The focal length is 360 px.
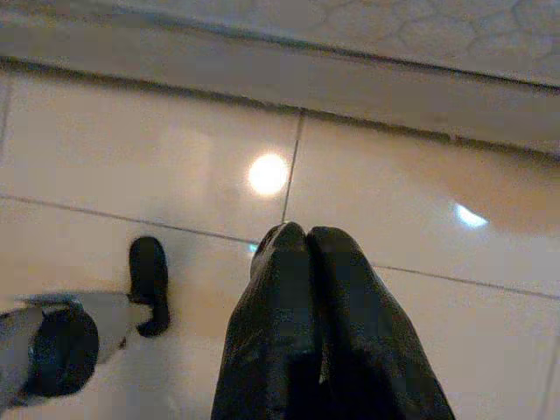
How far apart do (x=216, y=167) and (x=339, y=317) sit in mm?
626

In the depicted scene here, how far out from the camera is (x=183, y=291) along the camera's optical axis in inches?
26.82

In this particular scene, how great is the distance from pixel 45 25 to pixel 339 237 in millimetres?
498

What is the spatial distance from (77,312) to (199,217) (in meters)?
0.307

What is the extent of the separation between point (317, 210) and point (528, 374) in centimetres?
51.0

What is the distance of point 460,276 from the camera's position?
67.3 centimetres

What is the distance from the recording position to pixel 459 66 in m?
0.344

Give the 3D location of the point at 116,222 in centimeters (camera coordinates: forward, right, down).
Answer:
(67.0, -30.6, 2.4)

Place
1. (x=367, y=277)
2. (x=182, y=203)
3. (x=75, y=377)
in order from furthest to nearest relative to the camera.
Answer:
(x=182, y=203) > (x=75, y=377) > (x=367, y=277)

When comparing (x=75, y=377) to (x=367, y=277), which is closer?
(x=367, y=277)

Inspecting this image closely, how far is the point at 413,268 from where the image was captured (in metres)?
0.673

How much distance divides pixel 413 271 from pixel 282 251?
0.656 metres

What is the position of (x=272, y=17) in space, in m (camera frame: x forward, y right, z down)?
(0.320, -0.006, -0.173)

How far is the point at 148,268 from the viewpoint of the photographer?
0.654 meters

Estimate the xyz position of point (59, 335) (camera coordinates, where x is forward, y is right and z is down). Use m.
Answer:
(0.348, -0.214, 0.122)

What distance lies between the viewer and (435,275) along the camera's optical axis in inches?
26.48

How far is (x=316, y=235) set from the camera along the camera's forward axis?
0.283ft

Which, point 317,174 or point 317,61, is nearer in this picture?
point 317,61

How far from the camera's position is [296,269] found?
72 mm

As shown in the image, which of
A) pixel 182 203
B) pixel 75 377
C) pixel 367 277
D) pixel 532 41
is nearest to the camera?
pixel 367 277

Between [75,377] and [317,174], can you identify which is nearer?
[75,377]

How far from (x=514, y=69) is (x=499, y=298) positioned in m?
0.495

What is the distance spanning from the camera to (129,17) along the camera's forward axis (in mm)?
363
